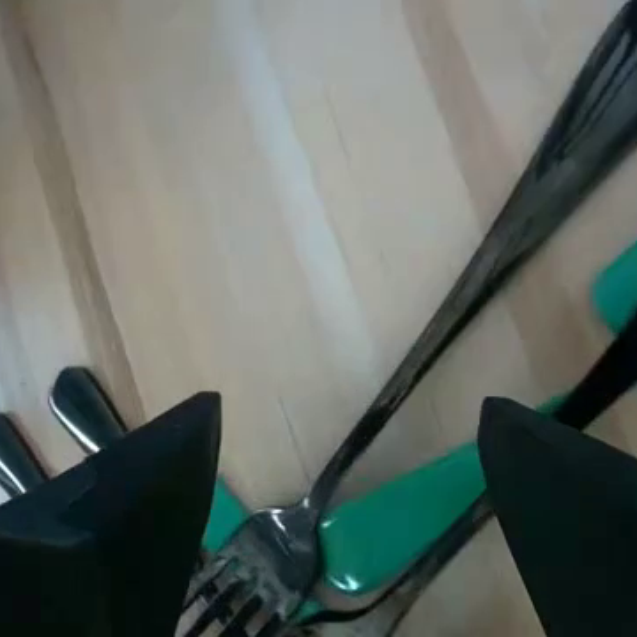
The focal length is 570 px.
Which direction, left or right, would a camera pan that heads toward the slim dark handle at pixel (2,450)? Left
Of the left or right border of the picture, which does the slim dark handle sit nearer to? Left
